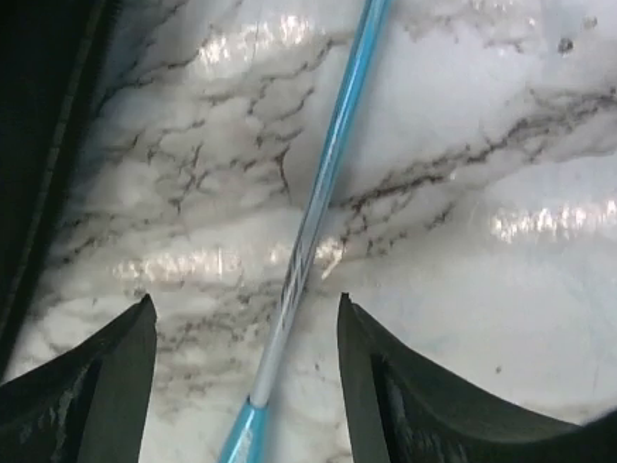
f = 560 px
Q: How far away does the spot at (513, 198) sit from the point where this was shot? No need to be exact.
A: around 7 inches
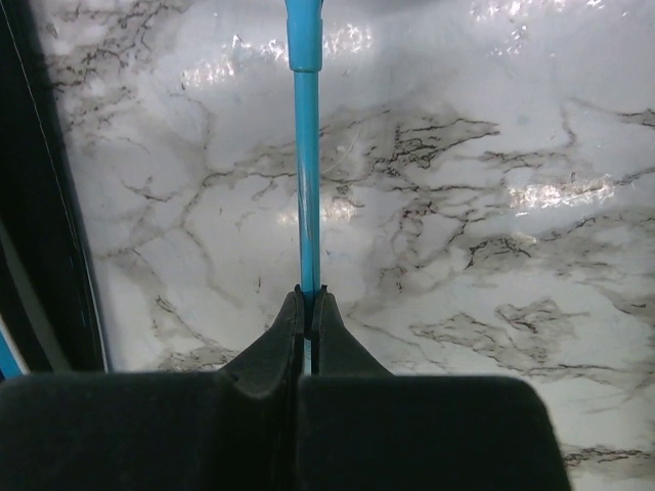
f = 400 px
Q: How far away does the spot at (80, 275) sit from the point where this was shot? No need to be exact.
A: around 10 inches
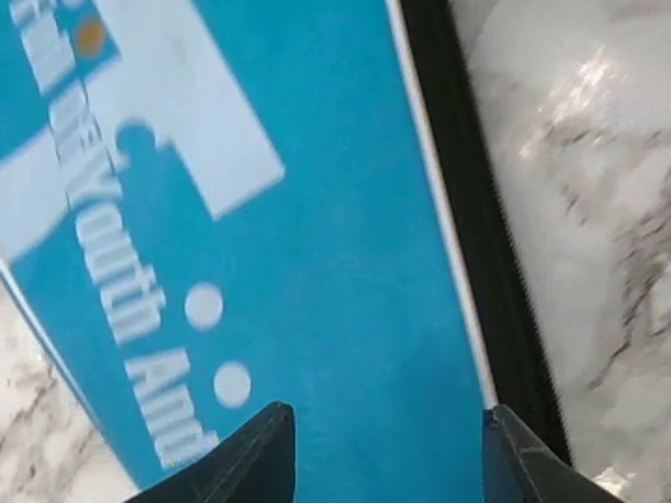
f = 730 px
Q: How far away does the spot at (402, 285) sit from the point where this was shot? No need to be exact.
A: around 9 inches
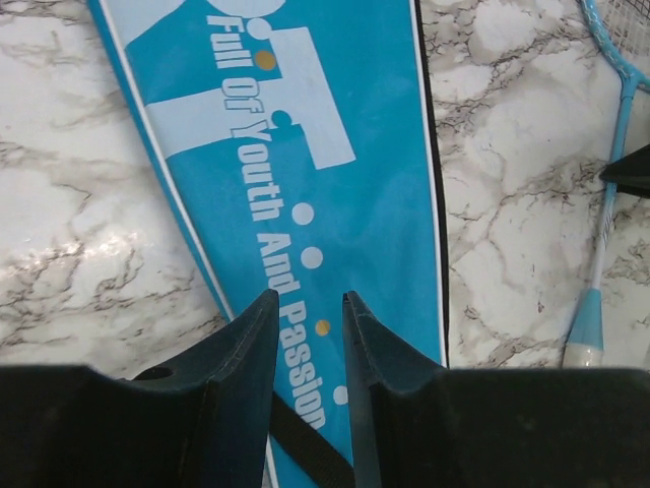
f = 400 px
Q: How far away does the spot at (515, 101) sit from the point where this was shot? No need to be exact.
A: around 12 inches
